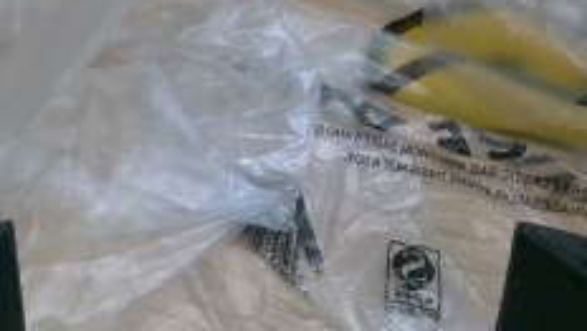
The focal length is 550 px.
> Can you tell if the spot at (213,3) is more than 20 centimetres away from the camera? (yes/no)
No
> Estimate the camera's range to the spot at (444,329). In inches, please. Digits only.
5.7
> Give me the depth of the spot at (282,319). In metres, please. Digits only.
0.137
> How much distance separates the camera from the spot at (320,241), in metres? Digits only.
0.150
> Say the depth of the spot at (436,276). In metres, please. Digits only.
0.152
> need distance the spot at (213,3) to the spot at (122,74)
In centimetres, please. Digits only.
3.4
